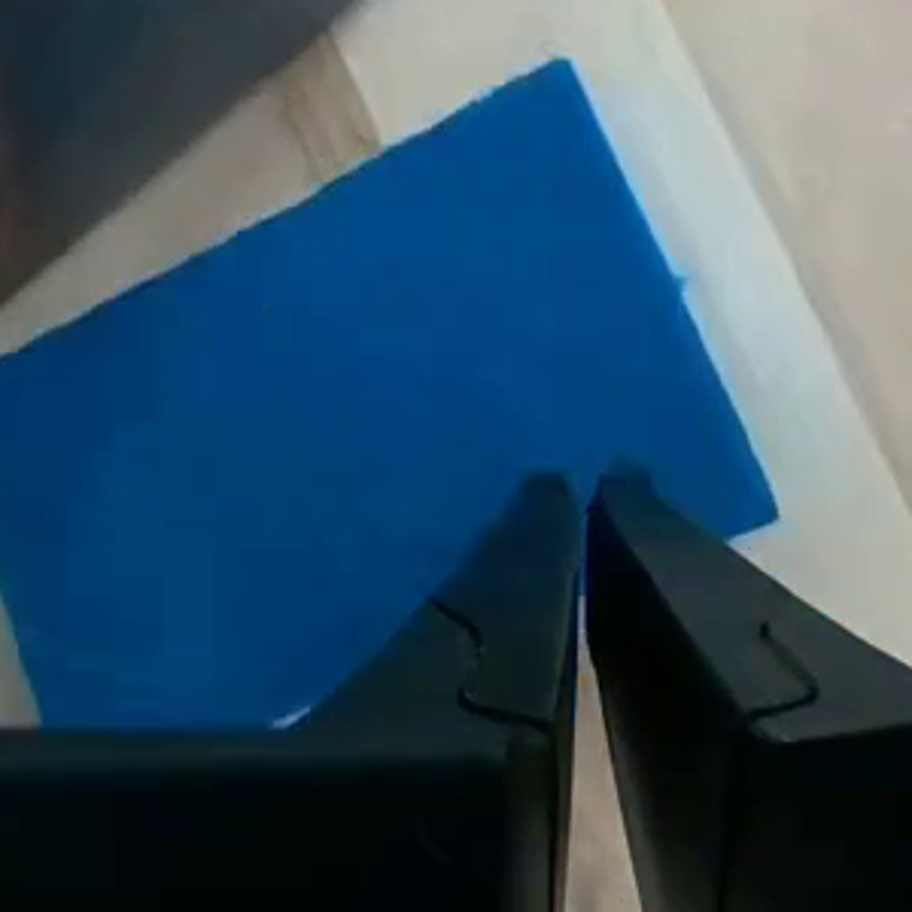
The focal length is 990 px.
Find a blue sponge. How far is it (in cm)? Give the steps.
Position in the image: (244, 454)
Opposite edges: (4, 593), (676, 286)
Size in the image = √((676 − 4)² + (593 − 286)²) = 739 px
Actual size ≈ 10.4 cm
Depth = focal length × actual size ÷ size in the image = 990 × 10.4 ÷ 739 = 13.9 cm
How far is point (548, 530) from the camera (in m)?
0.089
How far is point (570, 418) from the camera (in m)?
0.126
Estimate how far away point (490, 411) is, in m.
0.128
